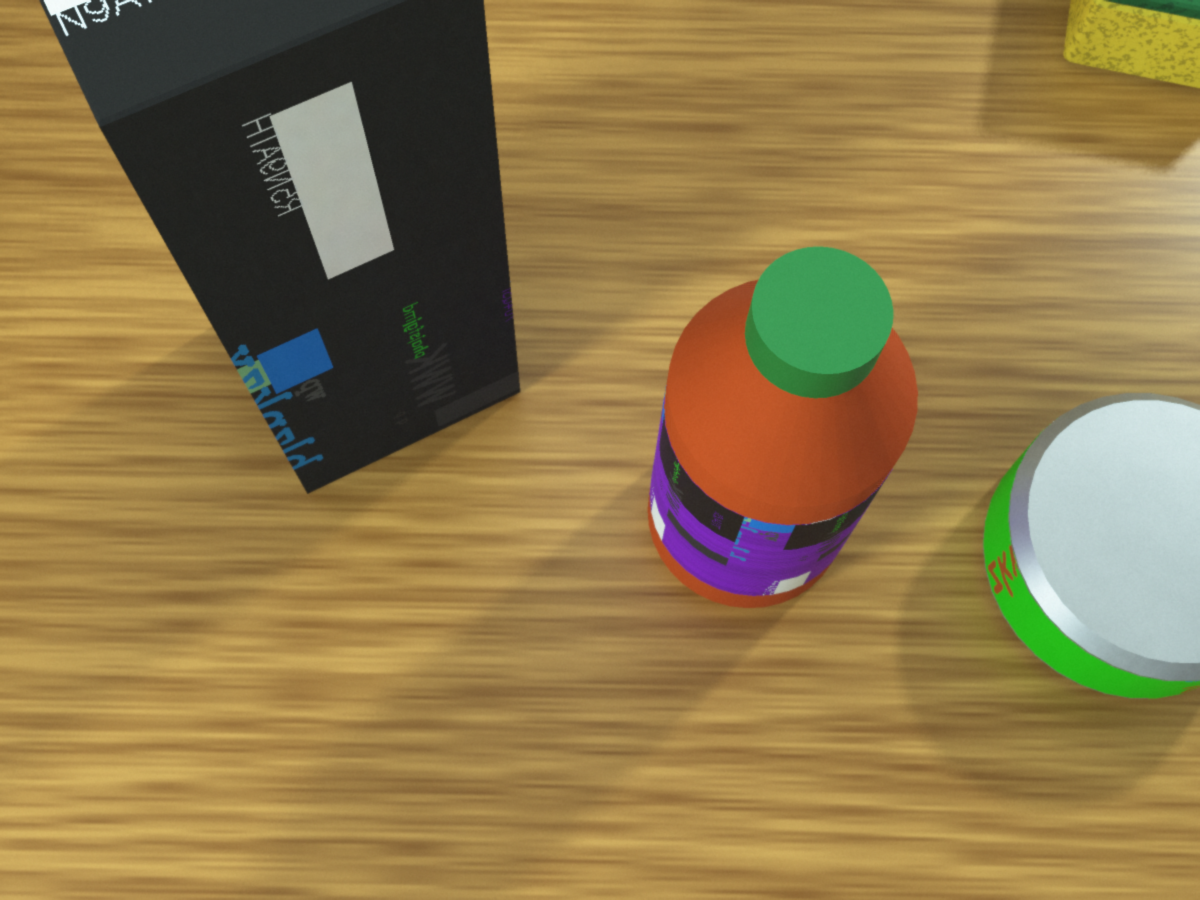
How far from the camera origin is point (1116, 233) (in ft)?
1.496

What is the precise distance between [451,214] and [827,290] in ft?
0.292

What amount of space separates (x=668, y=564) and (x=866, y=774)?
3.26 inches

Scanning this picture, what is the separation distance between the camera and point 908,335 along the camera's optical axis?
1.448 ft

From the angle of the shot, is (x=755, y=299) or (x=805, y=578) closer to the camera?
(x=755, y=299)

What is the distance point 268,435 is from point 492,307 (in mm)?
99

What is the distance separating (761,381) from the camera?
0.302m

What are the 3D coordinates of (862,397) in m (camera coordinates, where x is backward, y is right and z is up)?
(-0.305, 0.058, 0.012)

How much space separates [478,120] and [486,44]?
0.93 inches

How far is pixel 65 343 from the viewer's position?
43.5 centimetres

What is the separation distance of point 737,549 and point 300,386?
121mm

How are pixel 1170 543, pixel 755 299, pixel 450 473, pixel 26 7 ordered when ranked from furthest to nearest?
1. pixel 26 7
2. pixel 450 473
3. pixel 1170 543
4. pixel 755 299

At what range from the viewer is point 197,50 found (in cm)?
24.0

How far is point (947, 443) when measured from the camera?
429 millimetres

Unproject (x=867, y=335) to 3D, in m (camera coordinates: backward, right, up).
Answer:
(-0.287, 0.056, 0.024)

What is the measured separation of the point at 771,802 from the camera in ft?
1.276

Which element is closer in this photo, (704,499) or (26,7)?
(704,499)

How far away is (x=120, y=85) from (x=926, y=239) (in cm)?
28.9

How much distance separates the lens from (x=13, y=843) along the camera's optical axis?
0.382 metres

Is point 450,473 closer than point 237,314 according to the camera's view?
No

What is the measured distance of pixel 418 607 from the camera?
407 millimetres

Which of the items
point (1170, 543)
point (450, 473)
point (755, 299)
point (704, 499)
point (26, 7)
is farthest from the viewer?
point (26, 7)

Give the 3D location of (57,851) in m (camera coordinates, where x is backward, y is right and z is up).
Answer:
(-0.381, -0.151, -0.112)
